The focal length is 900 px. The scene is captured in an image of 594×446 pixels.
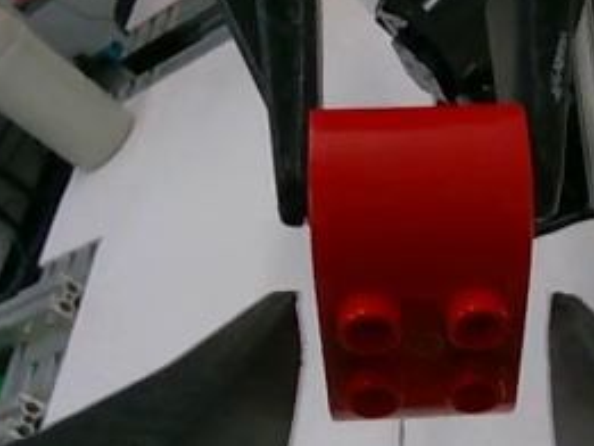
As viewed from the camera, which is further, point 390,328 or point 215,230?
point 215,230

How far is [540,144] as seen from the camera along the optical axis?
14.0 cm

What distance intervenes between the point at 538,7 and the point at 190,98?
81.9 centimetres

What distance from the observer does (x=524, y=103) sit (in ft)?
0.459

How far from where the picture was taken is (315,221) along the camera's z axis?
12.7 cm

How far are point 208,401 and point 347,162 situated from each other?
4.2cm

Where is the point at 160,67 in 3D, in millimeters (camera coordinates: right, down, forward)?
(-149, -175, 1034)

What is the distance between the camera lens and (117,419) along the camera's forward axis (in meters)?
0.095

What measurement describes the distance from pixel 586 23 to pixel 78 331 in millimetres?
500

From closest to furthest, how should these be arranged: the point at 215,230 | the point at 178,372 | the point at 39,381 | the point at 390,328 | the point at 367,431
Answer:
the point at 178,372, the point at 390,328, the point at 367,431, the point at 215,230, the point at 39,381

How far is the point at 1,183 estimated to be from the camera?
9.446ft

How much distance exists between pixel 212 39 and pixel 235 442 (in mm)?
905

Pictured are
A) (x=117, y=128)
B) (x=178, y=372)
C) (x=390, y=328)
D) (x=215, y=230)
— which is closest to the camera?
(x=178, y=372)

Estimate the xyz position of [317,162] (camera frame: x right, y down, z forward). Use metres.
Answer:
(0.003, -0.009, 0.127)

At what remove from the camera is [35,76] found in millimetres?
911

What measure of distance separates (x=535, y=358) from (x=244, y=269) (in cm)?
28.8

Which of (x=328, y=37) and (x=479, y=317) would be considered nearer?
(x=479, y=317)

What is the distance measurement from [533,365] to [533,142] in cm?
35.0

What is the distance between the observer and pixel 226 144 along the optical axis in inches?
32.85

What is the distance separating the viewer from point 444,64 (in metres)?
0.485

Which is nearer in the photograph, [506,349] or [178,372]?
[178,372]

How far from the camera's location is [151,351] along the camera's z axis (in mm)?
724

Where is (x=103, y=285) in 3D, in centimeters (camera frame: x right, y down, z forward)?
(-16.8, 5.5, 83.5)
